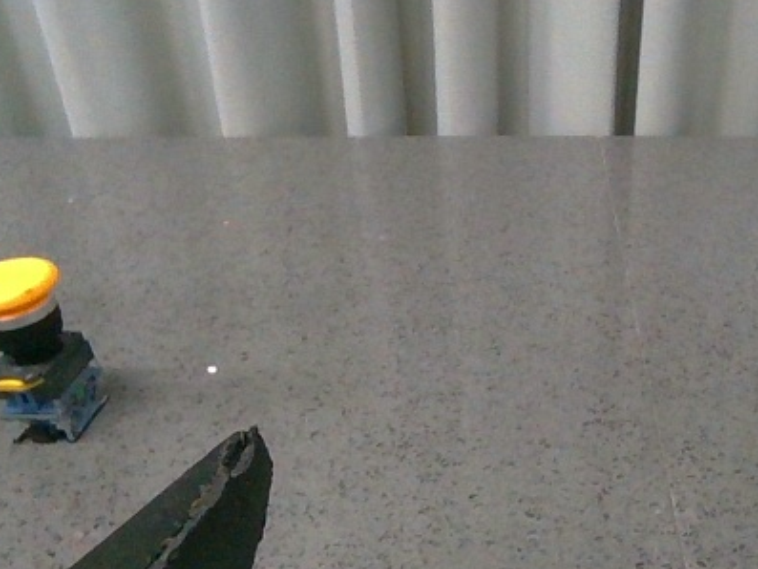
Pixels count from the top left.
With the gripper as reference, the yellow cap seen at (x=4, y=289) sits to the left.
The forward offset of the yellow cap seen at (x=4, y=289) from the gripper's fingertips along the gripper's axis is 18.0 cm.
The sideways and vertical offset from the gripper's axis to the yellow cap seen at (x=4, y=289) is 20.1 cm left and 8.3 cm down.
